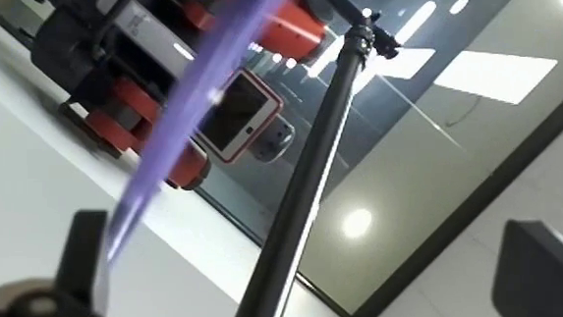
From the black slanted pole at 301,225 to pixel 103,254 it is 1.1 ft.
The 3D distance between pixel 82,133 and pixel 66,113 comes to 0.3 ft.
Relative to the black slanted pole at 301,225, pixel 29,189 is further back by 5.1 ft.
